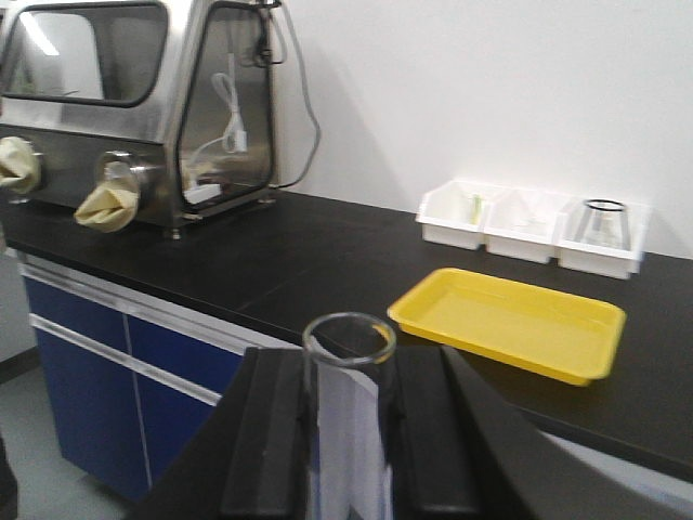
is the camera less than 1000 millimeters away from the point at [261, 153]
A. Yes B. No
B
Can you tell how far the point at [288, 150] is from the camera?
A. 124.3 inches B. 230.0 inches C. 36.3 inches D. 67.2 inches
D
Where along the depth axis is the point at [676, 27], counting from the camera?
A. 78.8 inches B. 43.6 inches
B
